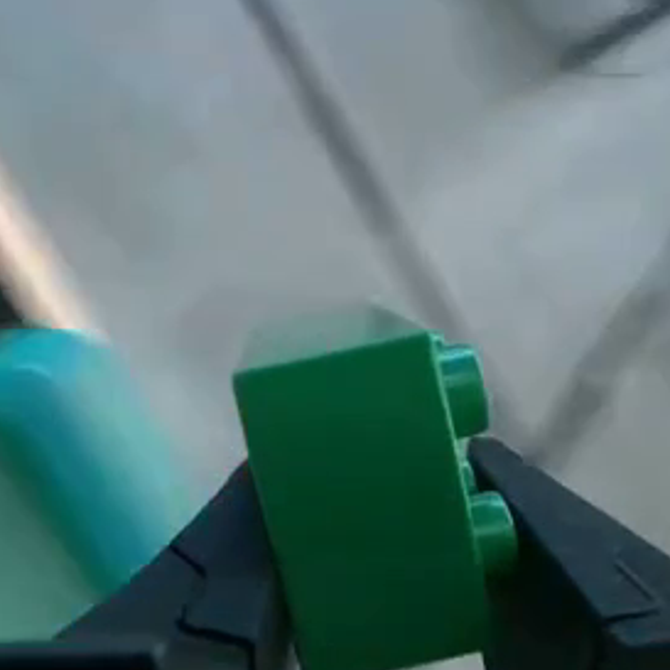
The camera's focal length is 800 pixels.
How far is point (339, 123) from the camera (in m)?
1.73
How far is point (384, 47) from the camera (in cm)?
193.0
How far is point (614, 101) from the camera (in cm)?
278.5
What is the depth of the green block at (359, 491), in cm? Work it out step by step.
Physical span ≈ 2.1 cm
Opposite edges: (262, 514), (470, 466)
Span in pixels = √((470 − 262)² + (514 − 466)²) = 213 px
Distance from the camera = focal length × physical span ÷ span in pixels = 800 × 2.1 ÷ 213 = 7.9 cm
